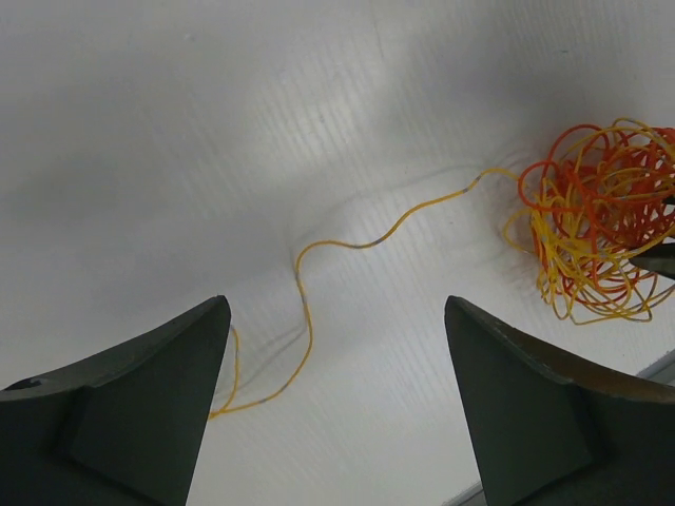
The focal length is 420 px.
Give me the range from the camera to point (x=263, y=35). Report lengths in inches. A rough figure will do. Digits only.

6

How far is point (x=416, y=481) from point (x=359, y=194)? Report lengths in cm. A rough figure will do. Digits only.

18

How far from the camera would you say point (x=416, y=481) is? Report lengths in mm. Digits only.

256

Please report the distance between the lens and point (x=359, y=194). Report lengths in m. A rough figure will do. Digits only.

0.19

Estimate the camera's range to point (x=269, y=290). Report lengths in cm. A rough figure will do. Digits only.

19

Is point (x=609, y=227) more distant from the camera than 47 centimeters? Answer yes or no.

No.

